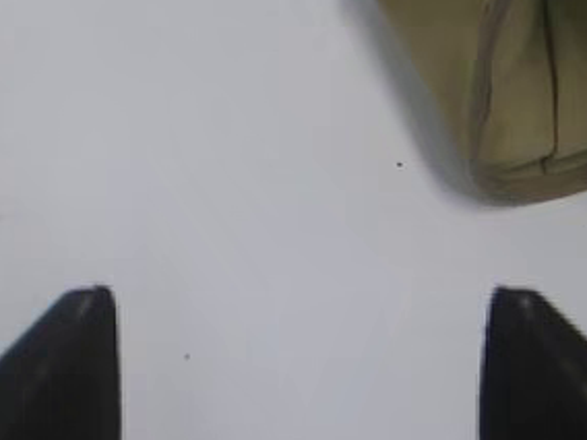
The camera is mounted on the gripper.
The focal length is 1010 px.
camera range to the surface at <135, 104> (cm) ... 42
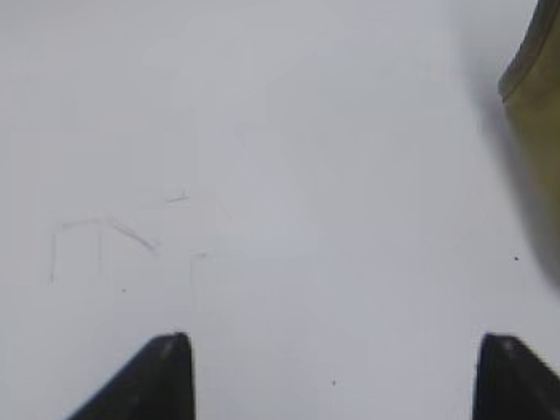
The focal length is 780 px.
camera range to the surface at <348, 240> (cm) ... 40
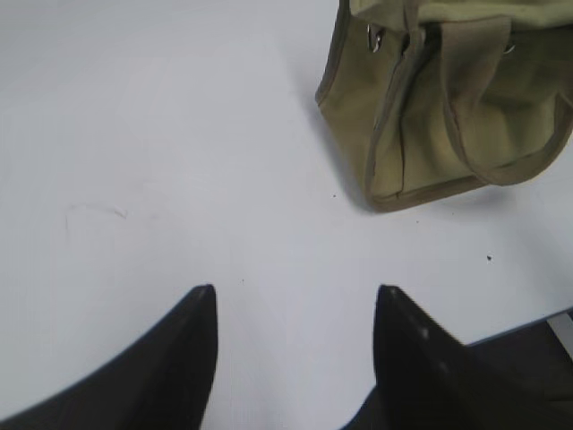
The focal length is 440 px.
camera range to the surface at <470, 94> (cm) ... 30
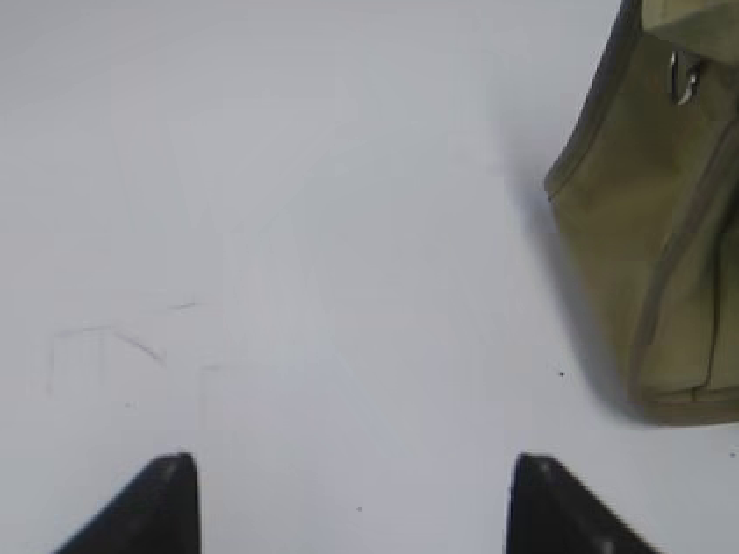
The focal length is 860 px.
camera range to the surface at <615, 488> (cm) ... 35
